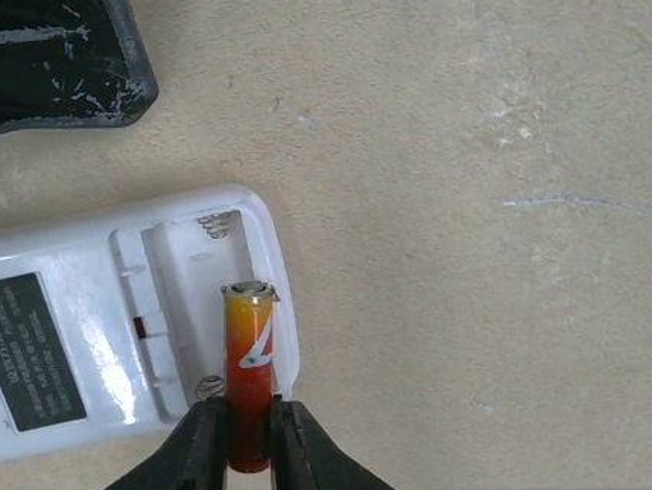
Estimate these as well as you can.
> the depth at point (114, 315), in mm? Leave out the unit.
141
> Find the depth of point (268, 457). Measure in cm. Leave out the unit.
14.3
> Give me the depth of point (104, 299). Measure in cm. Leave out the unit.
13.9
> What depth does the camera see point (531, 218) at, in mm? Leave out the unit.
167
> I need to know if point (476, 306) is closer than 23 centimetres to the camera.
Yes.
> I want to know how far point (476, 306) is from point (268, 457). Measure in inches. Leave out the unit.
2.6
